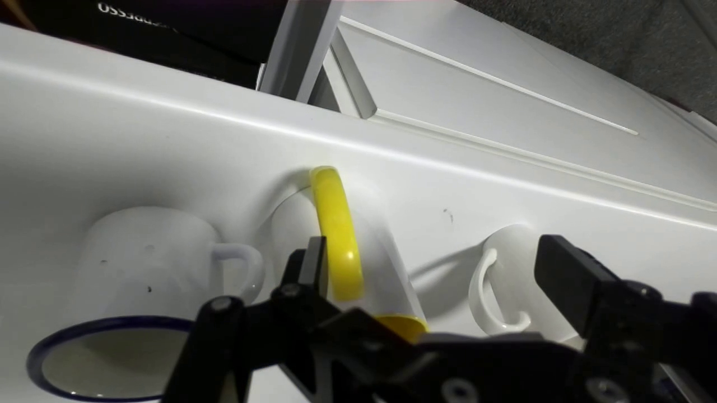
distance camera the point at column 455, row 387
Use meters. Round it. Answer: 0.07m.
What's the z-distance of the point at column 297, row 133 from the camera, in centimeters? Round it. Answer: Somewhere near 22cm.
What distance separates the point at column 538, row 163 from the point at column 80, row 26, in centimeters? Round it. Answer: It's about 42cm.
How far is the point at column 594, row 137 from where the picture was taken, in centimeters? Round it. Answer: The depth is 51cm.
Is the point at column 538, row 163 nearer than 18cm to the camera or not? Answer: No
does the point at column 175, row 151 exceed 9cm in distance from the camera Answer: Yes
